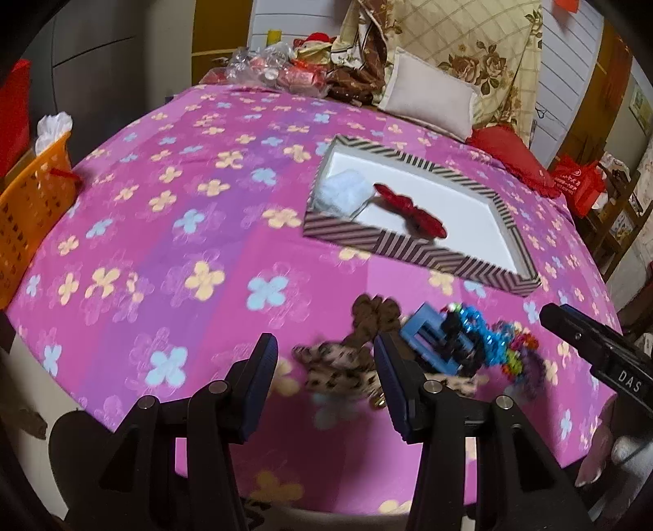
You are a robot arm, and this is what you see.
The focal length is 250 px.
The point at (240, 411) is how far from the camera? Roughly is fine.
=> 3 inches.
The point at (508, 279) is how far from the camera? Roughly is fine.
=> 10 inches.
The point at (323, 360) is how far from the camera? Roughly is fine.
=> 6 inches.
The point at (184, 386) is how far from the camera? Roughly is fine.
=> 6 inches.
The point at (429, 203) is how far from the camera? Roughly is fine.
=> 14 inches.
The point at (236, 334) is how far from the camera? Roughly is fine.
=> 8 inches.
